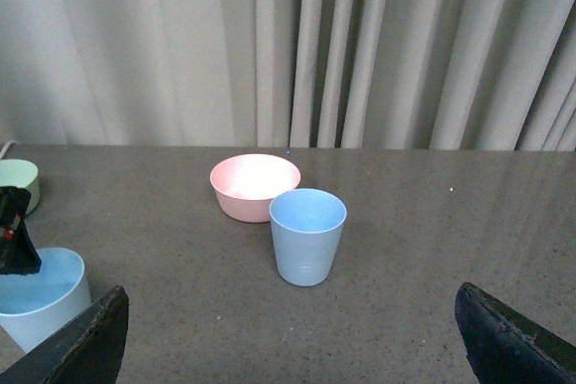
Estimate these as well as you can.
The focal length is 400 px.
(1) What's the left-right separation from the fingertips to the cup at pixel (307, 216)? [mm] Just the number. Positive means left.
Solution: -46
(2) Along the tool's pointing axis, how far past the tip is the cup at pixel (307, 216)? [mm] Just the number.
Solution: 297
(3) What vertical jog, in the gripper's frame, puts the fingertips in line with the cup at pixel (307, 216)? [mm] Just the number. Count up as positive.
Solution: -158
